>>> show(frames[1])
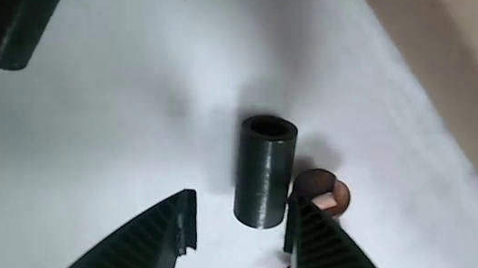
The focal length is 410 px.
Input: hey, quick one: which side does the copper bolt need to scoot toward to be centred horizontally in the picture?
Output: left
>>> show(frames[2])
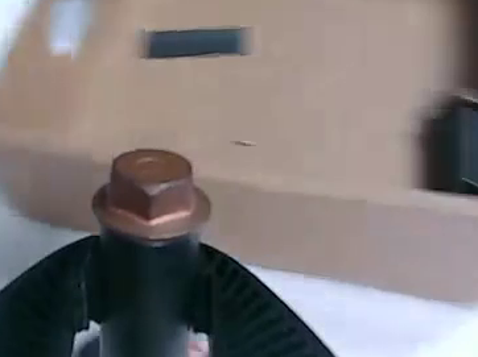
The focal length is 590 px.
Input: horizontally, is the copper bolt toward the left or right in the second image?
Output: left
